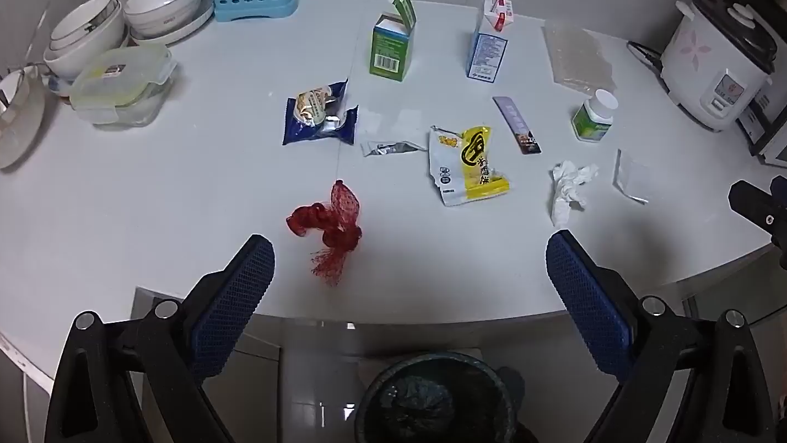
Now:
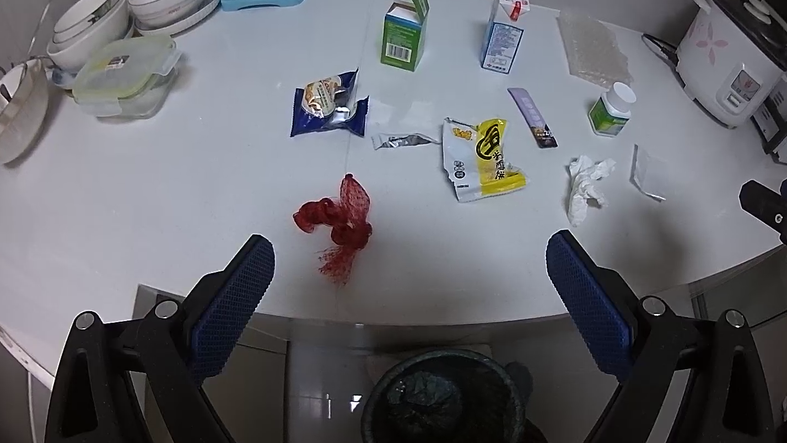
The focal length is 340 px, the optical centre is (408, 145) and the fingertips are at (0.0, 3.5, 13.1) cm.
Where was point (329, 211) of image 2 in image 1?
[320, 216]
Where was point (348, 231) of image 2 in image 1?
[339, 234]
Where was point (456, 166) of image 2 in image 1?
[442, 172]
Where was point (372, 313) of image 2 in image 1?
[363, 313]
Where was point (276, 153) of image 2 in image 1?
[268, 160]
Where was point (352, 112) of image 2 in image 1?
[342, 121]
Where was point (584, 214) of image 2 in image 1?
[567, 217]
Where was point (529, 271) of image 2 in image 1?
[516, 273]
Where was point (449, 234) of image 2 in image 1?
[437, 237]
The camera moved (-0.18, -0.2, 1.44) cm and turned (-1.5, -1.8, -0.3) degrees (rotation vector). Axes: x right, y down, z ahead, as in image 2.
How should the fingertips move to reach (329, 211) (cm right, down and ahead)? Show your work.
Match in image 1: (320, 216)
Lens distortion: small
Corrected for the turn = (320, 216) rotated by (1.5, 1.8, 0.3) degrees = (331, 206)
Parallax in y = 206 - 211 = -5 px, too small to triangulate
Depth by eye ≈ 28.1 cm
Right of the camera ≈ -6.7 cm
Down from the camera ≈ 5.6 cm
From the fingertips = (right, down, depth) - fingertips = (-6.7, 5.6, 28.1) - (0.0, 3.5, 13.1) = (-6.7, 2.1, 15.0) cm
Between the fingers? no
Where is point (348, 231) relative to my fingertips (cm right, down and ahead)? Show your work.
Match in image 1: (339, 234)
Lens distortion: small
Corrected for the turn = (339, 234) rotated by (1.5, 1.8, 0.3) degrees = (350, 224)
Parallax in y = 224 - 231 = -7 px, too small to triangulate
Depth by eye ≈ 27.3 cm
Right of the camera ≈ -4.9 cm
Down from the camera ≈ 7.1 cm
From the fingertips = (right, down, depth) - fingertips = (-4.9, 7.1, 27.3) - (0.0, 3.5, 13.1) = (-4.9, 3.6, 14.2) cm
Between the fingers? no
